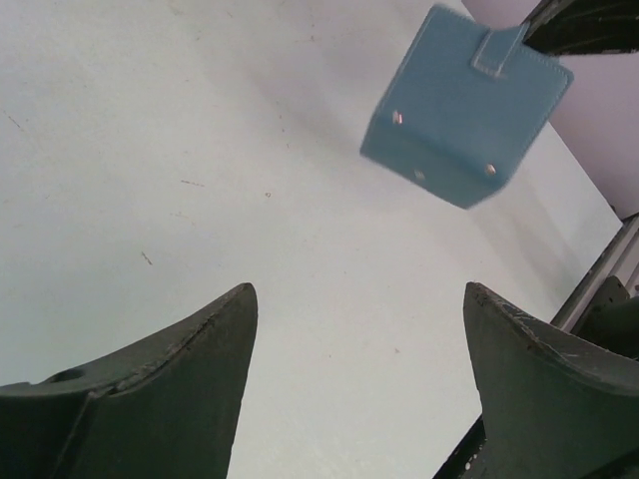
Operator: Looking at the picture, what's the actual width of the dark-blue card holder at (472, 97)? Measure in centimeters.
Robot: Best guess: 10.1cm.
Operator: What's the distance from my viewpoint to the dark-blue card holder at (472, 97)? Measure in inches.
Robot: Maybe 11.1in.
